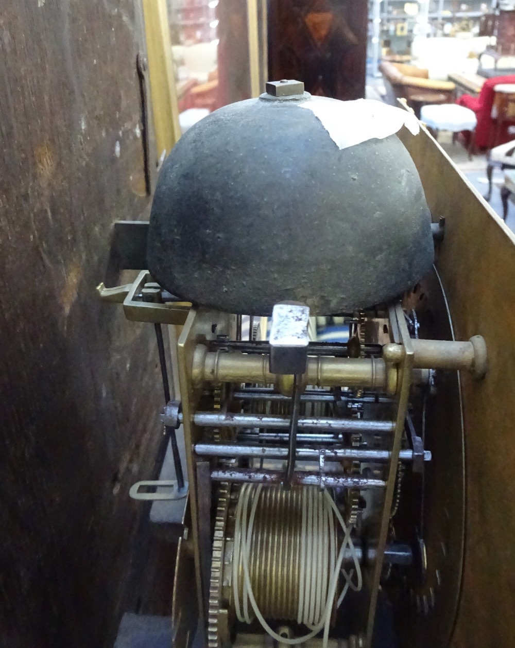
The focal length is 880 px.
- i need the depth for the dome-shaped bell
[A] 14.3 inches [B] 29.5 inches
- [A]
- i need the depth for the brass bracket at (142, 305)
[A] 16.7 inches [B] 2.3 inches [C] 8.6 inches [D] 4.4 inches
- [A]
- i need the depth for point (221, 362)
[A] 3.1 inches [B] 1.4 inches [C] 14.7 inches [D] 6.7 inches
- [C]
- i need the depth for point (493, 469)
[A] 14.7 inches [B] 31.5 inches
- [A]
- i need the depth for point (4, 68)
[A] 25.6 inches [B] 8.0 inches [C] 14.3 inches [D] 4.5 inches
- [C]
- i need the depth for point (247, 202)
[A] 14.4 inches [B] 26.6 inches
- [A]
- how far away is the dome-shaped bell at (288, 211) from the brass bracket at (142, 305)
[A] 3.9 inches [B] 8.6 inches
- [A]
